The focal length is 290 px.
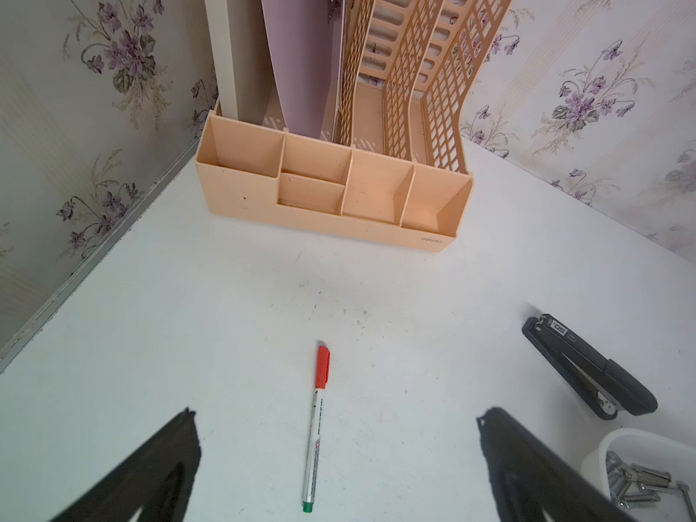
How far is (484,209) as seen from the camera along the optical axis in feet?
1.645

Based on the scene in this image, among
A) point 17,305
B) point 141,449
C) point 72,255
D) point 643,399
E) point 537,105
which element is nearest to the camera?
point 141,449

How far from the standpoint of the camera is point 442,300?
40.9cm

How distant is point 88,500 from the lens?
0.198ft

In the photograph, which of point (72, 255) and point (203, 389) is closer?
point (203, 389)

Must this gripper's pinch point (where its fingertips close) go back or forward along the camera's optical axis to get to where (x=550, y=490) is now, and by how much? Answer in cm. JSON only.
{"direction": "back", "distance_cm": 2.9}

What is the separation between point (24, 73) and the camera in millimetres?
231

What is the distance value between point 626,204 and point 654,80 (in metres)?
0.218

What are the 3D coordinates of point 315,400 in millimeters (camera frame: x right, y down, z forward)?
(-36, 141, 315)

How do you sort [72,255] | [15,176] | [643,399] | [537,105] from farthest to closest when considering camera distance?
[537,105], [643,399], [72,255], [15,176]

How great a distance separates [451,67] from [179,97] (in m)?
0.417

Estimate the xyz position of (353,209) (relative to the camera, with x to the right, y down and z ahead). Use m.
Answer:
(0.008, -0.066, 0.403)

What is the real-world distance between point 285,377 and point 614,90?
0.625 m

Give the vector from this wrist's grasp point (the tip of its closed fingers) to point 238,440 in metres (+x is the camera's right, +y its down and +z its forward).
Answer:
(-0.107, 0.116, 0.193)

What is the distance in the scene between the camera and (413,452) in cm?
32.4

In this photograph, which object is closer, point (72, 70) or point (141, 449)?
point (141, 449)

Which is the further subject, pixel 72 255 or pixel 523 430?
pixel 72 255

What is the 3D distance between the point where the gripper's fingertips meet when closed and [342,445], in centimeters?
25.1

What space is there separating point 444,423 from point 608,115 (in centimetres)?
53.0

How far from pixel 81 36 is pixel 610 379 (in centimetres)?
67.0

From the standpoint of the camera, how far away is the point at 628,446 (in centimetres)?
38.1

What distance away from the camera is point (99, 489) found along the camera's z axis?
0.063 metres

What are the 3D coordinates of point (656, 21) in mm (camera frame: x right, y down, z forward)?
(413, -301, 394)

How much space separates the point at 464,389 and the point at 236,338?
11.06 inches

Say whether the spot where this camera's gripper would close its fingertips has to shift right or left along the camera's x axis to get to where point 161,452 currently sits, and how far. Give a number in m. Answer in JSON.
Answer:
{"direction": "left", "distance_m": 0.047}

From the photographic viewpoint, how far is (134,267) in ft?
1.073

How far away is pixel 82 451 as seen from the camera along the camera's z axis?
25.8 centimetres
